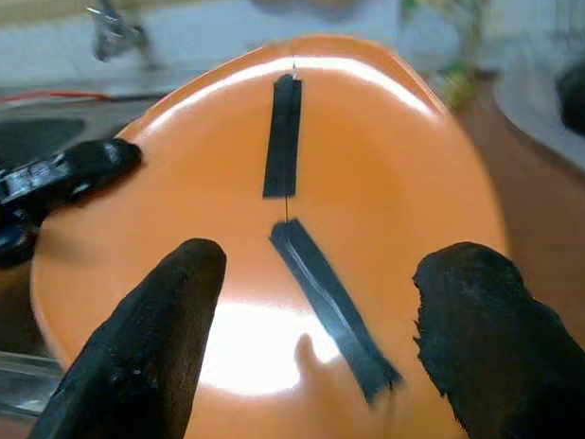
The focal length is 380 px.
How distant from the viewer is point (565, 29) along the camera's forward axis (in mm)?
428

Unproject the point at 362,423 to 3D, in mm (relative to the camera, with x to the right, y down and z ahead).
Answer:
(24, 69, 128)

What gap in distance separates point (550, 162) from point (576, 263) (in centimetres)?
11.3

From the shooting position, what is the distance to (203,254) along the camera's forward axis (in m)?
0.092

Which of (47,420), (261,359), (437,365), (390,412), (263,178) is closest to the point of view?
(47,420)

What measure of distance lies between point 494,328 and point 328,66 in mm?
188

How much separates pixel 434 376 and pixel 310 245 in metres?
0.103

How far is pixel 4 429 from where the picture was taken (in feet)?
0.609

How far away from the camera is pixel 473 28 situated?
1.156 ft

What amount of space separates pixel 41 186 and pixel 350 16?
425 millimetres

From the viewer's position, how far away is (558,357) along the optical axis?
5.9 cm

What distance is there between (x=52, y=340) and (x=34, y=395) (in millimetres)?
33

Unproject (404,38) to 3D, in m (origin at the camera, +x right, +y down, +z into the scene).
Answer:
(0.112, -0.181, 0.376)

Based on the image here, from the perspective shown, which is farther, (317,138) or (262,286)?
(317,138)

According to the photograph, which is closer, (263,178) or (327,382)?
(327,382)

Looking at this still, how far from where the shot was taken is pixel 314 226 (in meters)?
0.184

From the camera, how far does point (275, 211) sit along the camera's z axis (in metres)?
0.196

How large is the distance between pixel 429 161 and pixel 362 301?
0.071 metres

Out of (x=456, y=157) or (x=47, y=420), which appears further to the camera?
(x=456, y=157)

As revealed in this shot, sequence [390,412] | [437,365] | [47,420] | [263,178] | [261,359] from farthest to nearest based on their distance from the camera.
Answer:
[263,178]
[261,359]
[390,412]
[437,365]
[47,420]

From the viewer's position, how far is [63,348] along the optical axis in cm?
18.8

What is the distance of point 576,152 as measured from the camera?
0.265 m

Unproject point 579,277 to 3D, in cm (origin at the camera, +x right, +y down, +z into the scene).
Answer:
(15.7, 3.2, 20.6)
